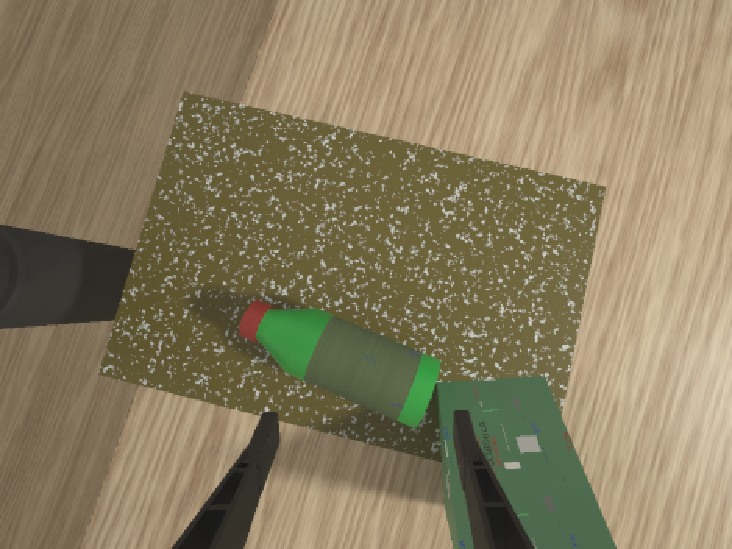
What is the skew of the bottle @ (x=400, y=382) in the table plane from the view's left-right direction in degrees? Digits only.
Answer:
23
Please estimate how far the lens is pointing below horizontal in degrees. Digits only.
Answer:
85
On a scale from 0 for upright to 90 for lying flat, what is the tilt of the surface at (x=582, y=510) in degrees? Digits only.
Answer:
36
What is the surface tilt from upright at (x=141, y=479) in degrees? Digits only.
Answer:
90
